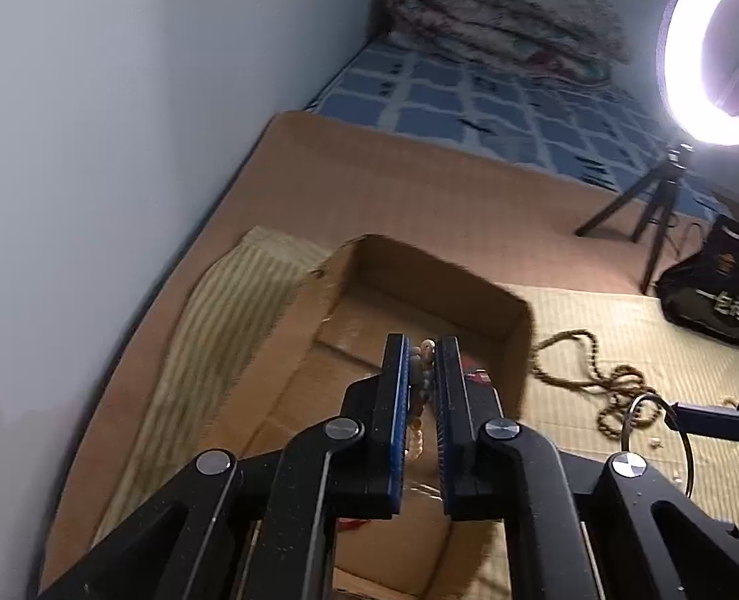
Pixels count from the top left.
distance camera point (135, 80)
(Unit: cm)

The camera is 24.4 cm from point (135, 80).

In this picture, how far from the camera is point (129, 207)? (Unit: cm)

Around 29.6 cm.

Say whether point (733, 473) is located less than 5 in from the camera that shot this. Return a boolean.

false

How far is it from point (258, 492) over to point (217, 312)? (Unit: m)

0.292 m or so.

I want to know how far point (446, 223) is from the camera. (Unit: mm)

Roughly 483 mm.

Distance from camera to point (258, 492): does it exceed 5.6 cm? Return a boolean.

true

